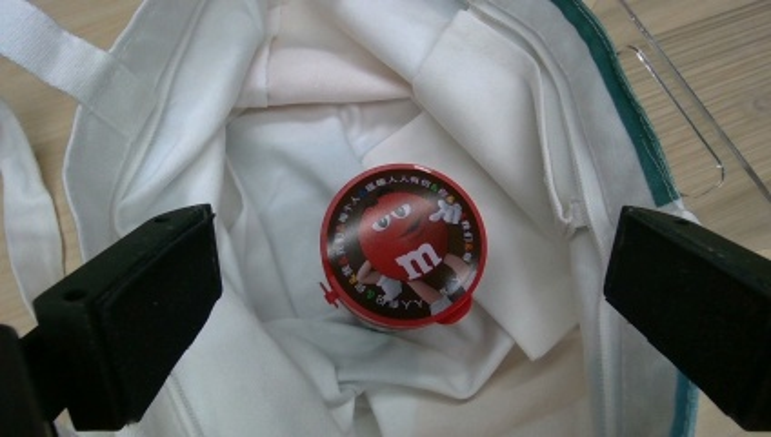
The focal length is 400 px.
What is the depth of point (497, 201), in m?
0.23
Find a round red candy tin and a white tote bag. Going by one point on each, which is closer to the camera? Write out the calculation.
Round red candy tin: pixel (402, 232), depth ≈ 15.0 cm
White tote bag: pixel (250, 97), depth ≈ 23.0 cm
Comparison: 15.0 < 23.0
Closer: round red candy tin
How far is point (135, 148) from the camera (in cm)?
17.9
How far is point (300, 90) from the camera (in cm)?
23.5
